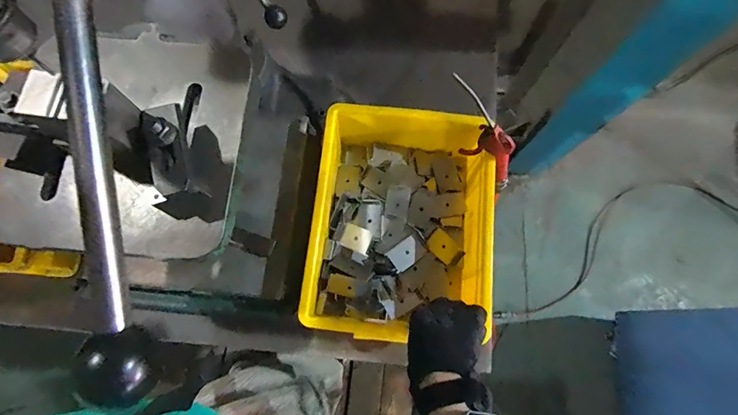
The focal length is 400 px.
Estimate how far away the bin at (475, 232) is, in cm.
62.6
